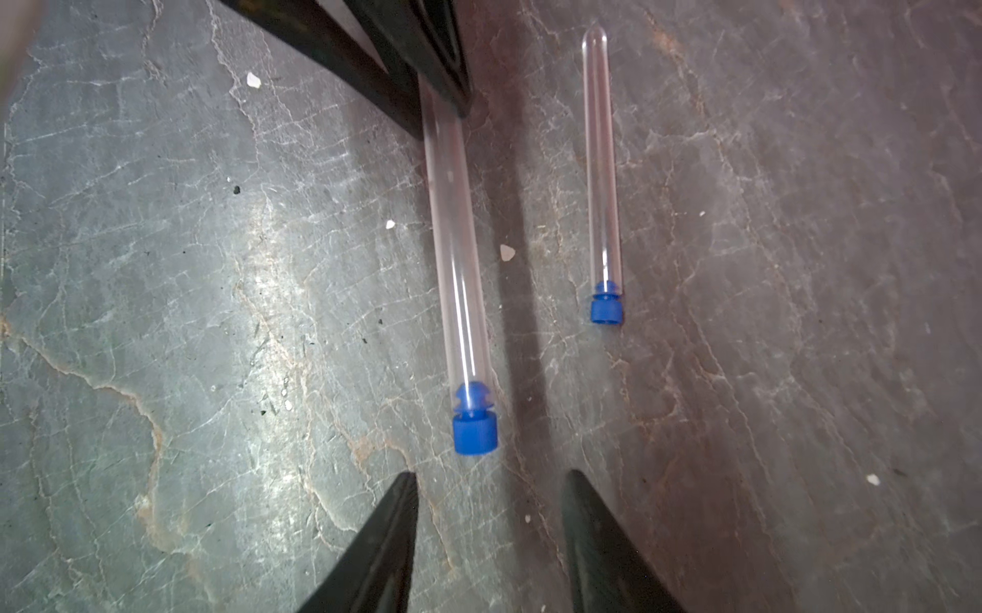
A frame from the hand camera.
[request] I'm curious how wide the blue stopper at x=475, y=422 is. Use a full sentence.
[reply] Measured across, the blue stopper at x=475, y=422 comes to 1.4 centimeters.
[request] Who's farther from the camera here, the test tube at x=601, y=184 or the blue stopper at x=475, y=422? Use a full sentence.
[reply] Depth comparison of the test tube at x=601, y=184 and the blue stopper at x=475, y=422: the farther is the test tube.
